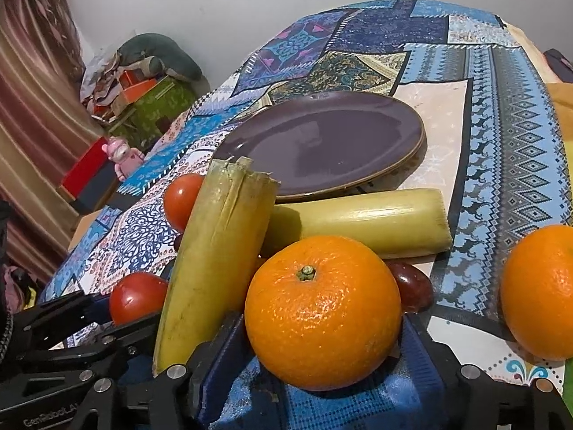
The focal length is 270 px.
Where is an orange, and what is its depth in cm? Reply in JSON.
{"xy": [323, 316], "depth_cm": 8.4}
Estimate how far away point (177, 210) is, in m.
0.182
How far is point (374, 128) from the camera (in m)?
0.226
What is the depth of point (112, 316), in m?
0.127
